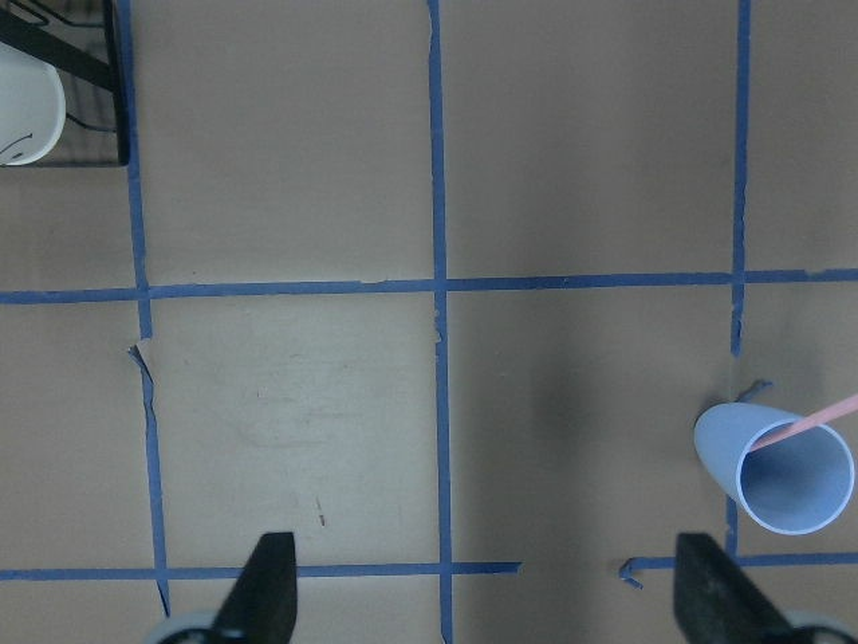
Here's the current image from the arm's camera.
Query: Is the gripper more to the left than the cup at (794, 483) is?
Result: Yes
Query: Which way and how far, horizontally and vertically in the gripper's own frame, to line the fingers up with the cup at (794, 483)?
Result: 25.2 cm to the right; 9.3 cm down
